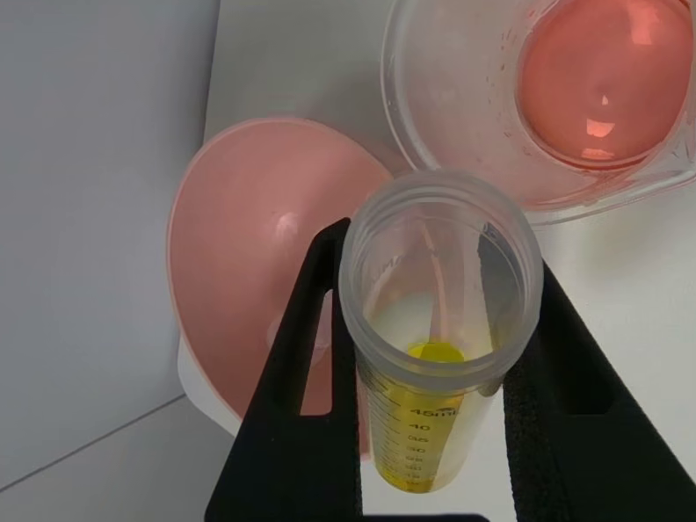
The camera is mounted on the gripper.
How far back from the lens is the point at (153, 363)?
15.8 in.
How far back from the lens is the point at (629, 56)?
8.4 in.
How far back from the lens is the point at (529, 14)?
8.8 in.
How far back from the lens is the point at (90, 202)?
12.1 in.
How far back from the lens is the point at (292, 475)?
2.8 in.
